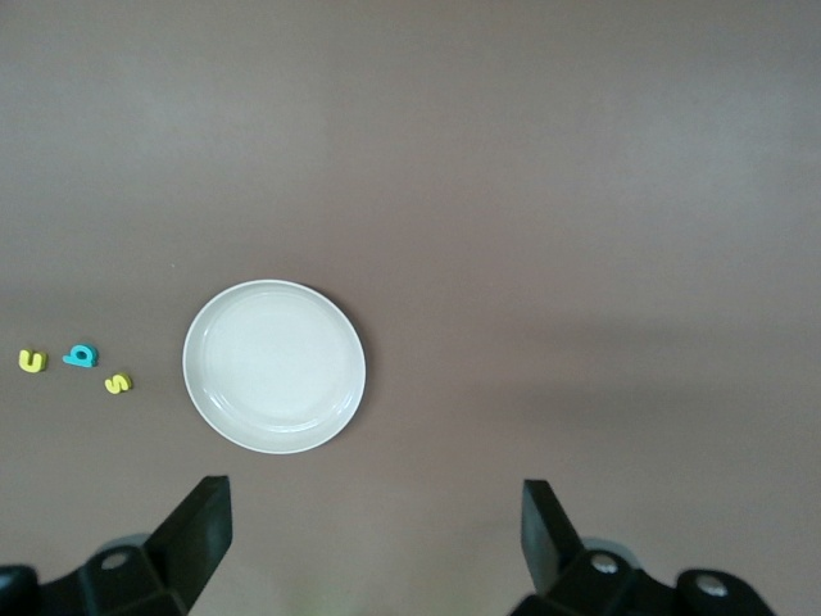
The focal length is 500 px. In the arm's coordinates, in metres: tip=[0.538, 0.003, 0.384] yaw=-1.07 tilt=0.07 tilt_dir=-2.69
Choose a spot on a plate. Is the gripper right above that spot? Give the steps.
Plate: at (272, 352)
Where the gripper would land: (401, 297)
Error right in the image ≈ -0.145 m
Error up in the image ≈ -0.059 m
Image right, in the arm's axes = (cos(yaw), sin(yaw)) = (cos(-1.07), sin(-1.07)) = (0.480, -0.877)
Image up, in the arm's axes = (-sin(yaw), cos(yaw)) = (0.877, 0.480)
Move = error right × image right + error up × image up = -0.145 × (0.480, -0.877) + (-0.059) × (0.877, 0.480) = (-0.121, 0.099) m
Target = tip + move = (0.538, 0.003) + (-0.121, 0.099) = (0.417, 0.102) m
Length of the move = √((-0.121)² + 0.099²) = 0.156 m
Lined up (within 0.02 m)? 0.156 ≥ 0.02, so no
